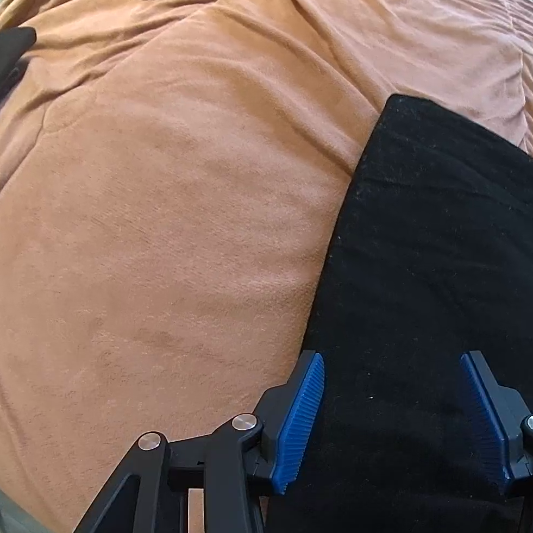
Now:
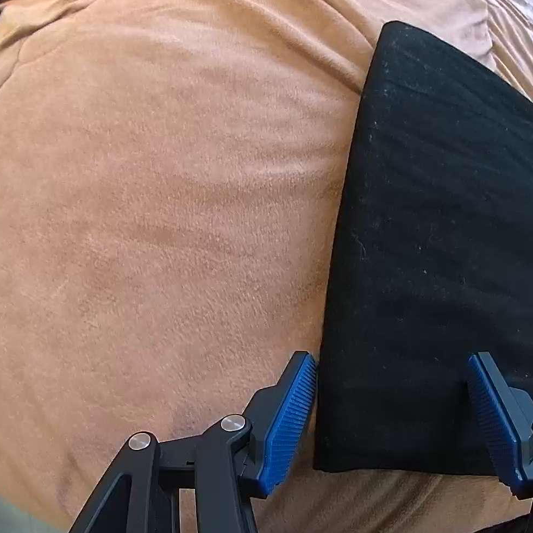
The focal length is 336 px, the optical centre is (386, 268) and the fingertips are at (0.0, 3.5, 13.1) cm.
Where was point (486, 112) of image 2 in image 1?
[486, 190]
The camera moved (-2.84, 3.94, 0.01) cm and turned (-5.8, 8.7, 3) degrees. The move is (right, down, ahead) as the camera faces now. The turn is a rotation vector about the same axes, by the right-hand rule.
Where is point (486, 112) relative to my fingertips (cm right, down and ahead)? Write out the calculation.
Match in image 1: (486, 190)
Lens distortion: too large to triangulate
Depth by eye ~ 20.2 cm
Right of the camera ~ 6.8 cm
Down from the camera ~ -10.5 cm
From the fingertips = (right, down, depth) - fingertips = (6.8, -10.5, 20.2) - (0.0, 3.5, 13.1) = (6.8, -14.0, 7.1) cm
Between the fingers? no
